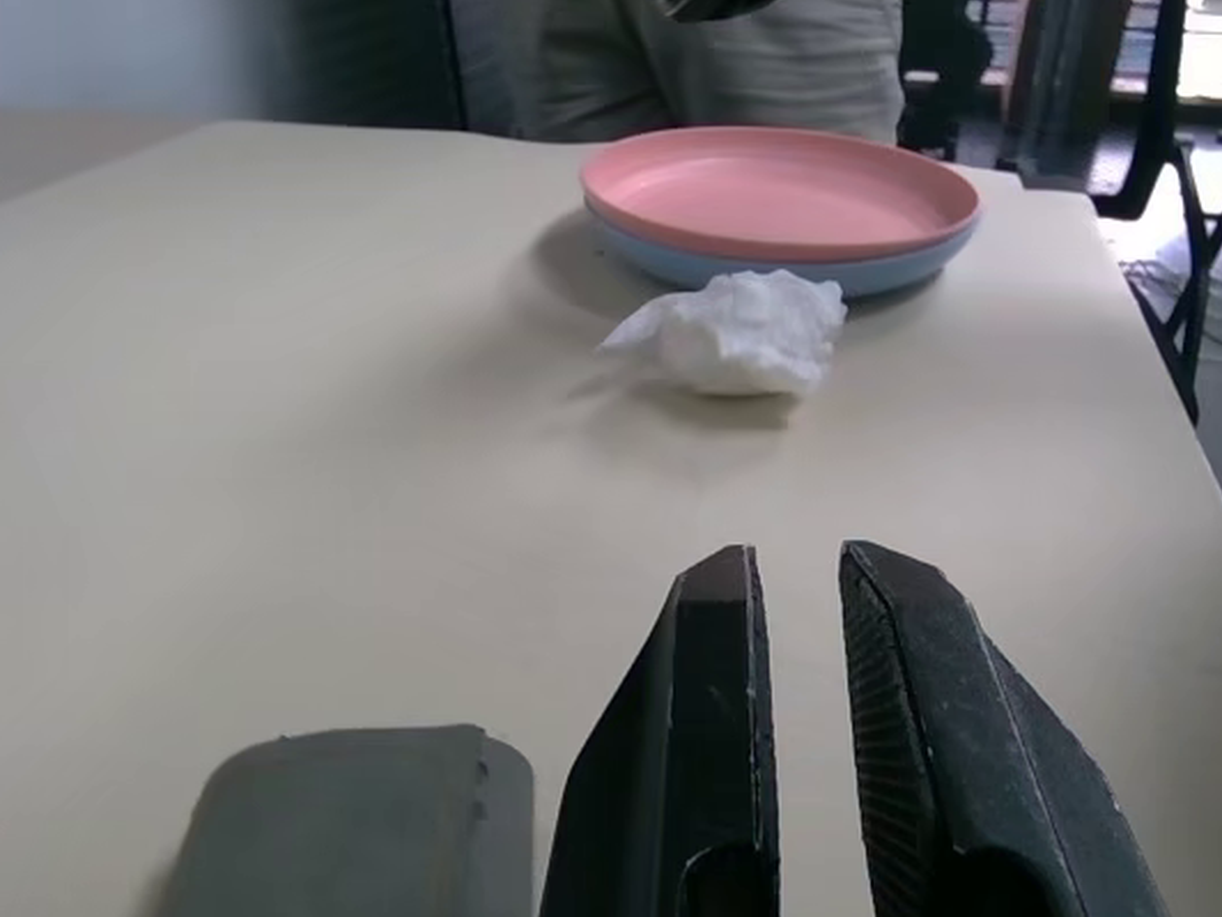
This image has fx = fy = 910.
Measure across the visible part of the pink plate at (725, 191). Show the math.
True size ~ 18.8 cm
Opposite edges: (583, 184), (978, 206)
Size in pixels = sqrt((978 - 583)**2 + (206 - 184)**2) = 396 px
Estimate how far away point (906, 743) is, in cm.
6.7
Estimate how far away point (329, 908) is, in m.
0.137
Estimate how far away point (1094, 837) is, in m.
0.061
